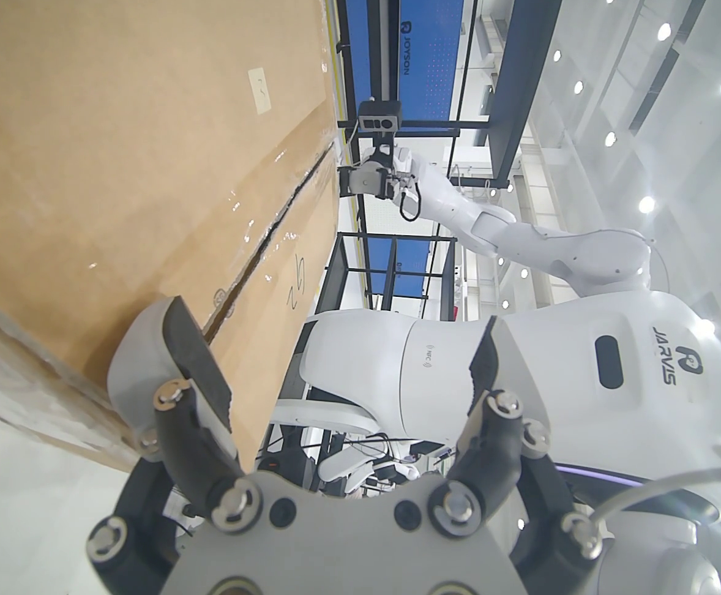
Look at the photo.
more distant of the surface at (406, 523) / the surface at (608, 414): the surface at (608, 414)
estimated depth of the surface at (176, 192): 11.1 centimetres
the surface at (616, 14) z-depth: 326.8 centimetres
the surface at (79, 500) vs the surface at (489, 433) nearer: the surface at (489, 433)
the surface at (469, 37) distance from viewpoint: 234.9 centimetres
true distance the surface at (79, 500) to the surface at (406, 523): 32.5 centimetres
